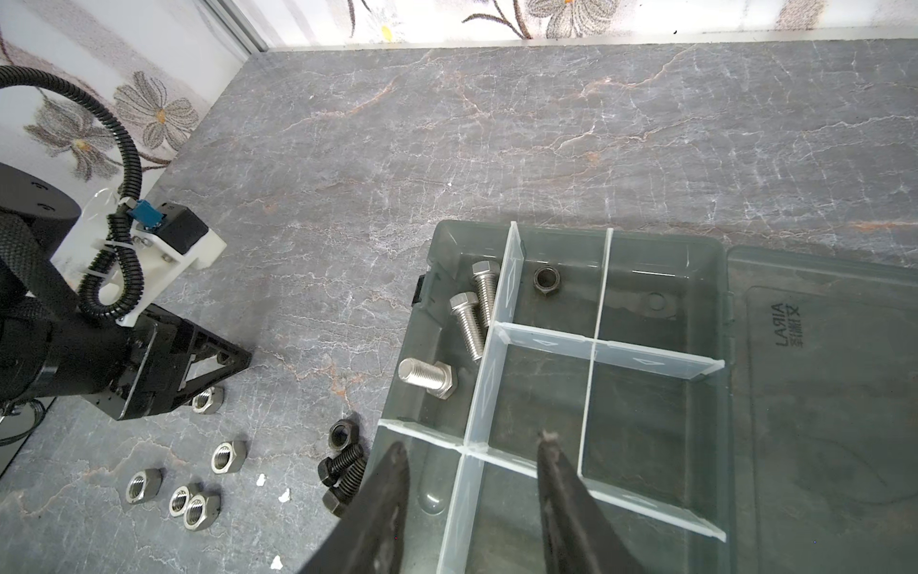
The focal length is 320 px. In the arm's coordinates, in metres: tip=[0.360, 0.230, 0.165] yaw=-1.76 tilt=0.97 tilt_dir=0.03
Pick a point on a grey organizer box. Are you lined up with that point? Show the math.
Grey organizer box: pixel (661, 427)
Spot straight below the gripper: (532, 459)
Offset right in the picture ≈ 0.084 m
Offset up in the picture ≈ 0.018 m
Picture right, in the arm's axes = (cos(yaw), sin(yaw)) = (cos(-1.76), sin(-1.76)) = (-0.188, -0.982)
Picture up, in the arm's axes = (-sin(yaw), cos(yaw)) = (0.982, -0.188)
Move = offset right × picture right + offset up × picture up = 0.084 × (-0.188, -0.982) + 0.018 × (0.982, -0.188) = (0.002, -0.086) m
New position = tip + move = (0.360, 0.230) + (0.002, -0.086) = (0.362, 0.144) m
Distance to move = √(0.002² + (-0.086)²) = 0.086 m
Lined up (within 0.02 m)? 0.086 ≥ 0.02, so no
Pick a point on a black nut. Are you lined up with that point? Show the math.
Black nut: pixel (546, 280)
Spot straight below the gripper: (532, 459)
Offset right in the picture ≈ 0.024 m
Offset up in the picture ≈ 0.120 m
Picture right, in the arm's axes = (cos(yaw), sin(yaw)) = (cos(-1.76), sin(-1.76)) = (-0.188, -0.982)
Picture up, in the arm's axes = (-sin(yaw), cos(yaw)) = (0.982, -0.188)
Move = offset right × picture right + offset up × picture up = 0.024 × (-0.188, -0.982) + 0.120 × (0.982, -0.188) = (0.113, -0.046) m
New position = tip + move = (0.360, 0.230) + (0.113, -0.046) = (0.473, 0.184) m
Distance to move = √(0.113² + (-0.046)²) = 0.122 m
Lined up (within 0.02 m)? 0.122 ≥ 0.02, so no
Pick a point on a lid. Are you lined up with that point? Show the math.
Lid: pixel (824, 341)
Spot straight below the gripper: (532, 459)
Offset right in the picture ≈ 0.185 m
Offset up in the picture ≈ 0.062 m
Picture right, in the arm's axes = (cos(yaw), sin(yaw)) = (cos(-1.76), sin(-1.76)) = (-0.188, -0.982)
Picture up, in the arm's axes = (-sin(yaw), cos(yaw)) = (0.982, -0.188)
Move = offset right × picture right + offset up × picture up = 0.185 × (-0.188, -0.982) + 0.062 × (0.982, -0.188) = (0.026, -0.193) m
New position = tip + move = (0.360, 0.230) + (0.026, -0.193) = (0.386, 0.037) m
Distance to move = √(0.026² + (-0.193)²) = 0.195 m
Lined up (within 0.02 m)? 0.195 ≥ 0.02, so no
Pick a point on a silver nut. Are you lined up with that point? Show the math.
Silver nut: pixel (202, 511)
Spot straight below the gripper: (532, 459)
Offset right in the picture ≈ -0.280 m
Offset up in the picture ≈ -0.039 m
Picture right, in the arm's axes = (cos(yaw), sin(yaw)) = (cos(-1.76), sin(-1.76)) = (-0.188, -0.982)
Picture up, in the arm's axes = (-sin(yaw), cos(yaw)) = (0.982, -0.188)
Move = offset right × picture right + offset up × picture up = -0.280 × (-0.188, -0.982) + (-0.039) × (0.982, -0.188) = (0.014, 0.282) m
New position = tip + move = (0.360, 0.230) + (0.014, 0.282) = (0.374, 0.512) m
Distance to move = √(0.014² + 0.282²) = 0.282 m
Lined up (within 0.02 m)? 0.282 ≥ 0.02, so no
